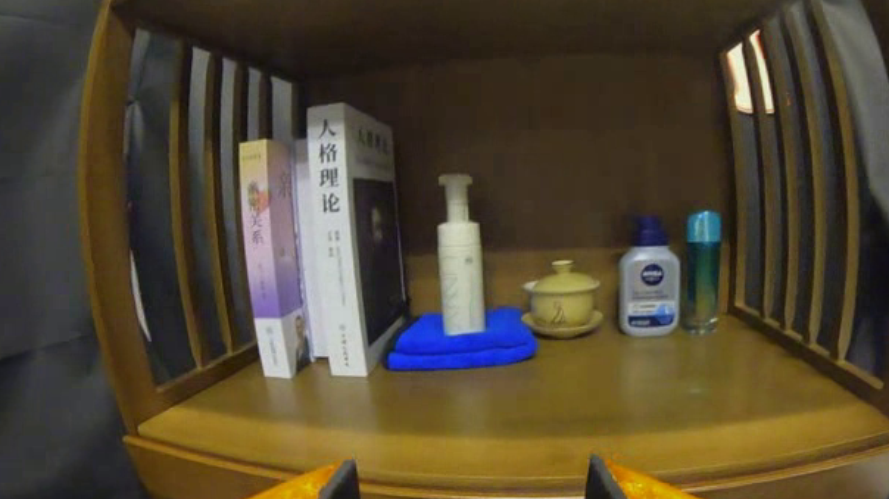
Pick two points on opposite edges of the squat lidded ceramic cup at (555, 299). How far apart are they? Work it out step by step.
Real size ~ 7.4 cm
Edge pixels: (524, 299), (599, 299)
Size in pixels = 599 - 524 = 75 px
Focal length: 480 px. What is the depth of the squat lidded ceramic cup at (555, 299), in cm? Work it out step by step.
Depth = focal length * real size / size in pixels = 480 * 7.4 / 75 = 47.4 cm
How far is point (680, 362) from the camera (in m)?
0.380
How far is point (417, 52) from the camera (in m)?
0.477
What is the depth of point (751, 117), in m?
0.445
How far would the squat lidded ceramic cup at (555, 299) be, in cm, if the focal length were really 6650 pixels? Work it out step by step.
Depth = focal length * real size / size in pixels = 6650 * 7.4 / 75 = 656.1 cm
